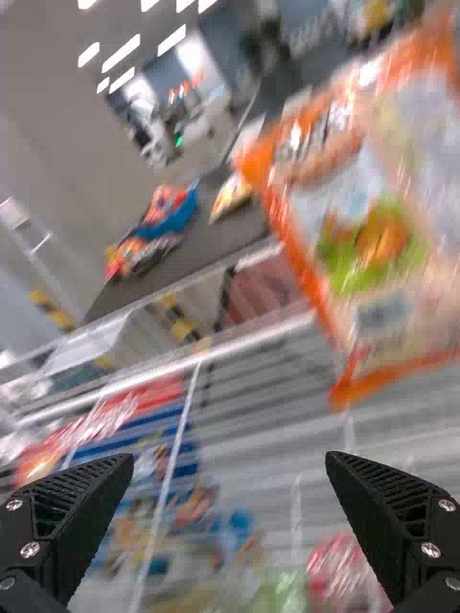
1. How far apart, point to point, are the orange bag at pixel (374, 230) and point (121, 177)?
about 1.937 m
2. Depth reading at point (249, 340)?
about 0.421 m
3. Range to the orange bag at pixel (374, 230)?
about 0.250 m
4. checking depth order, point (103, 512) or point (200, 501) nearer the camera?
point (103, 512)
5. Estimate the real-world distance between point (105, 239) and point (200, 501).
about 1.544 m
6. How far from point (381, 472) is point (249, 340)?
about 0.284 m
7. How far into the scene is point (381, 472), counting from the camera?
about 0.140 m
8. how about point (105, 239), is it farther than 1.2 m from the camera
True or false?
true
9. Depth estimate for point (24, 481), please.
about 0.491 m
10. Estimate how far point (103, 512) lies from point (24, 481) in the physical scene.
about 0.464 m
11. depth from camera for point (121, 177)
about 1.970 m
